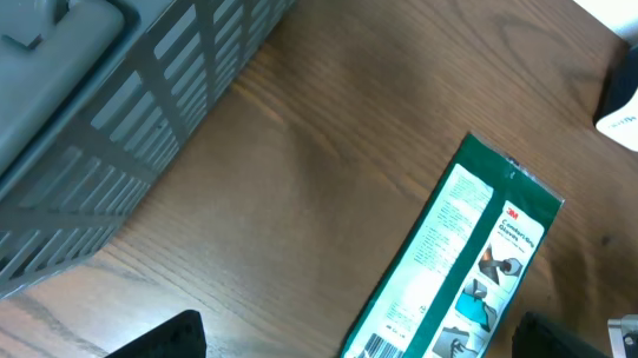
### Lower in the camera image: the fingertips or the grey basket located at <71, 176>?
In the camera image, the fingertips appear lower than the grey basket located at <71, 176>.

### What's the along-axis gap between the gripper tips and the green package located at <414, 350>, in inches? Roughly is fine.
Around 8 in forward.

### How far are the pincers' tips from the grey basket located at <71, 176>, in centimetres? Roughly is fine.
It's 13 cm.

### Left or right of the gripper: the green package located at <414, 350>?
Right for the green package located at <414, 350>.

